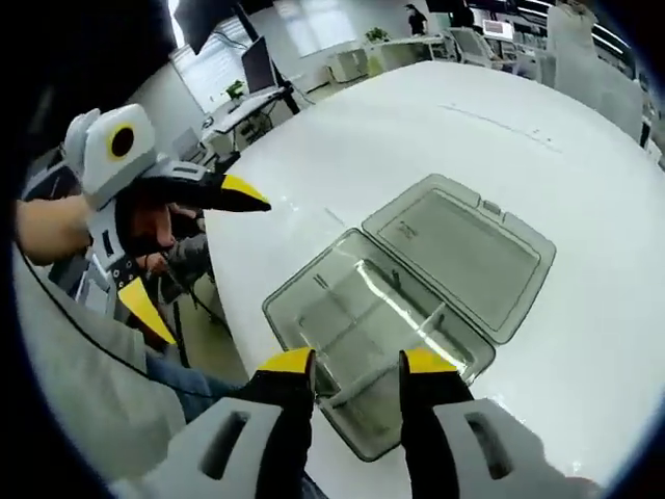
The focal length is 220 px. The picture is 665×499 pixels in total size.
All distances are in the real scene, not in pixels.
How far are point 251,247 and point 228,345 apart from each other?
120.9 centimetres

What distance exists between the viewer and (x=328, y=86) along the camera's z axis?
3.517 meters

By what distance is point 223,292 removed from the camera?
27.9cm

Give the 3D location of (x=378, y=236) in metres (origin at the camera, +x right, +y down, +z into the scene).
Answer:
(0.028, -0.016, 0.209)

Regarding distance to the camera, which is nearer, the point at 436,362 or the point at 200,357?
the point at 436,362

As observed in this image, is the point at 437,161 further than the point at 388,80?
No

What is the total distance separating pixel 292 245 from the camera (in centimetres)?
28.3

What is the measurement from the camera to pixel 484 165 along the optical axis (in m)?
0.255

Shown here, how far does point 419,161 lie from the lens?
0.297 meters

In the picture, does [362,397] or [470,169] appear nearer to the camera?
[362,397]

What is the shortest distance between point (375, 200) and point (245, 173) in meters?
0.382

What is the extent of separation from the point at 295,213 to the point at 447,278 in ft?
0.764

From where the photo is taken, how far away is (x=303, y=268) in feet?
0.642

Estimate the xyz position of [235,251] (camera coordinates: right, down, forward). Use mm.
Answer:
(-185, -4, 320)

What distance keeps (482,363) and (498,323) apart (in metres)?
0.035

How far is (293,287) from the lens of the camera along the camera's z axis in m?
0.196

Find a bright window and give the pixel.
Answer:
(318, 21)

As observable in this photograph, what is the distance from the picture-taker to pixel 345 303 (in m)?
0.215
